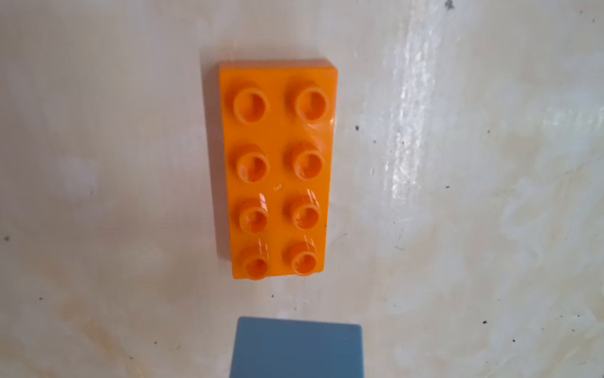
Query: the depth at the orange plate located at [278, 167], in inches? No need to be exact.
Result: 5
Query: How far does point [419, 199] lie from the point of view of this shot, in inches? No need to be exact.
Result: 6
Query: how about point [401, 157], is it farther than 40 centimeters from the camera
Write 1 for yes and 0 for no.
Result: 0
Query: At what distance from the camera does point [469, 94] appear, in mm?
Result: 137
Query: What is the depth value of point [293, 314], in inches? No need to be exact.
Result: 6
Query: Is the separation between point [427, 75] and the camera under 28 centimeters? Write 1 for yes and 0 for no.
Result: 1
